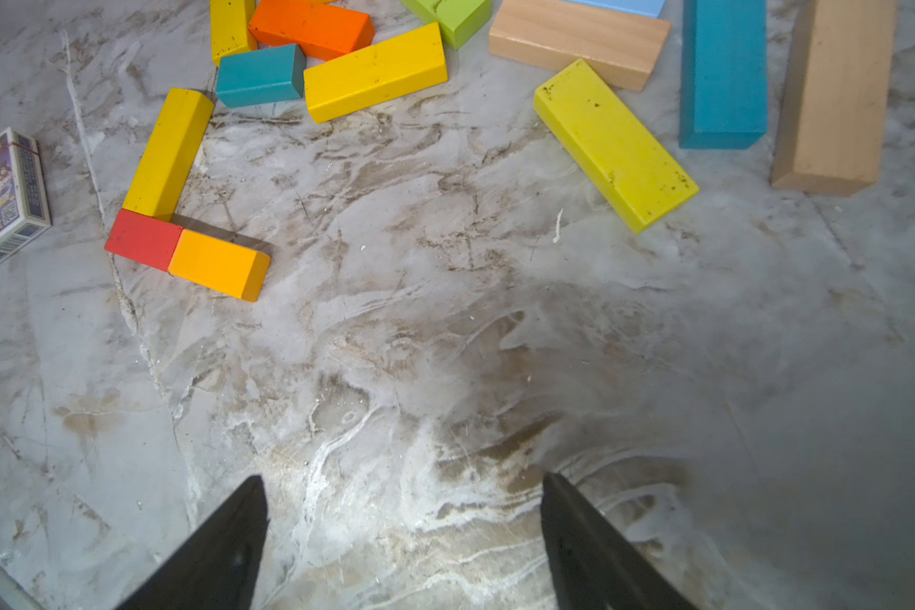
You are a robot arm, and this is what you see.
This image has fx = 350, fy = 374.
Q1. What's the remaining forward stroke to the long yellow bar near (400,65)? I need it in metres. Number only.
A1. 0.186

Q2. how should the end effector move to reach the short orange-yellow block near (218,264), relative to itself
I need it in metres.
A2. 0.118 to the left, 0.004 up, 0.140 forward

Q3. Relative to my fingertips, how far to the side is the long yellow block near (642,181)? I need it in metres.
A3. 0.113 to the right

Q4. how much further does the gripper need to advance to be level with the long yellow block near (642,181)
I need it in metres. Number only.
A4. 0.114

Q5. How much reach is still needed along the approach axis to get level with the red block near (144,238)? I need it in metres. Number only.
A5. 0.164

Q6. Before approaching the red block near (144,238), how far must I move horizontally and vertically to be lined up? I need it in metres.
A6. 0.177 to the left, 0.012 up

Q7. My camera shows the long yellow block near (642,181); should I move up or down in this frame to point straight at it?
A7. up

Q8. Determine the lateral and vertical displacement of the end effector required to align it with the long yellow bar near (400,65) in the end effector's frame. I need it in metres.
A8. 0.005 to the left, 0.107 up

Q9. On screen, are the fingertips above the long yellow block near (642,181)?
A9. no

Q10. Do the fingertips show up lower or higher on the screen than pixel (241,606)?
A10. higher

